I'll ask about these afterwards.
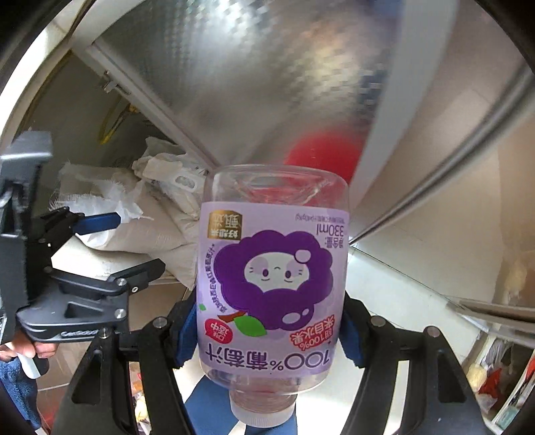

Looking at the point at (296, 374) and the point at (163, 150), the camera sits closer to the point at (296, 374).
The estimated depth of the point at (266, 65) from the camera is 92 mm.
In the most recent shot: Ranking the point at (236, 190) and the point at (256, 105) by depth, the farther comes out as the point at (256, 105).
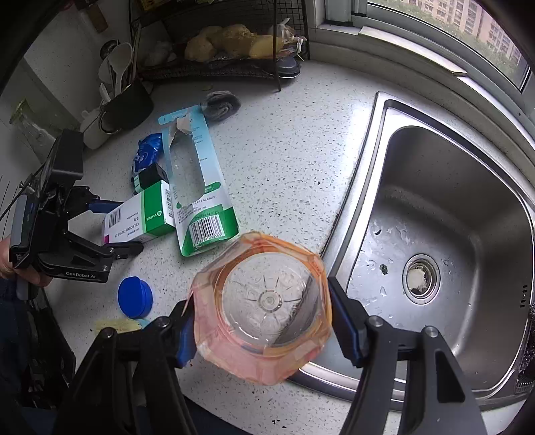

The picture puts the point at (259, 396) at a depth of 145 mm.
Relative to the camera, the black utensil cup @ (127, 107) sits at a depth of 263 mm.
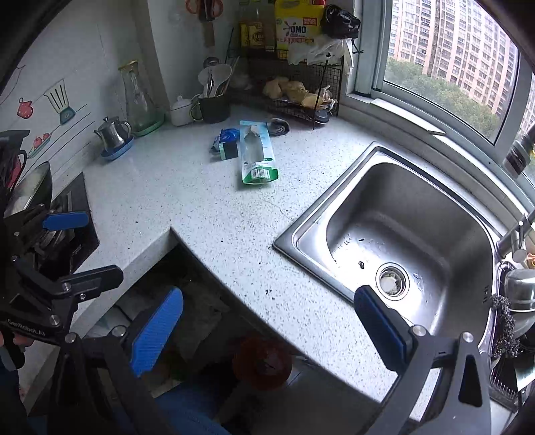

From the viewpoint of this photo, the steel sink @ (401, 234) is 498 mm away.
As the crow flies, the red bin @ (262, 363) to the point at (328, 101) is 971 mm.
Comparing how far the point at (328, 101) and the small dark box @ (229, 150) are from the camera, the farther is the point at (328, 101).
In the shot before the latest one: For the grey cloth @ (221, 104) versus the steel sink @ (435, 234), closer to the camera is the grey cloth.
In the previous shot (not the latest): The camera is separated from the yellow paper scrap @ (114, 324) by 158 mm.
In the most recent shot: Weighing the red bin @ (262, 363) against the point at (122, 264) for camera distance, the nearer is the point at (122, 264).
